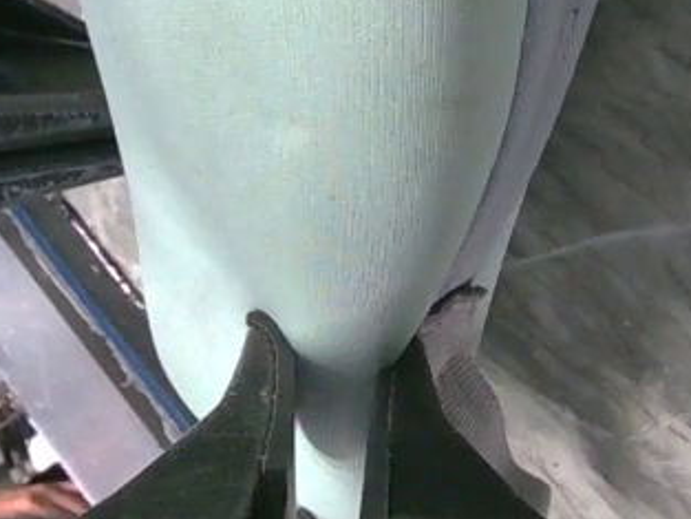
- I need to know which of the surface at (610, 18) and the surface at (356, 87) is farther from the camera.
- The surface at (610, 18).
- In this picture, how far from the camera is the surface at (544, 385)?
- 19.1 cm.
- Depth estimate for the surface at (131, 411), please.
- 49.8 cm.
- What's the depth of the surface at (67, 85) in this frame?
- 18.4 cm.
- Between the surface at (610, 18) and the surface at (544, 385), what's the distance?
- 8.5 cm.
- How far does the surface at (29, 87) lie from the point of view of this shot?
- 18.4 cm.
- Report the depth value at the surface at (78, 126).
- 17.8 cm.
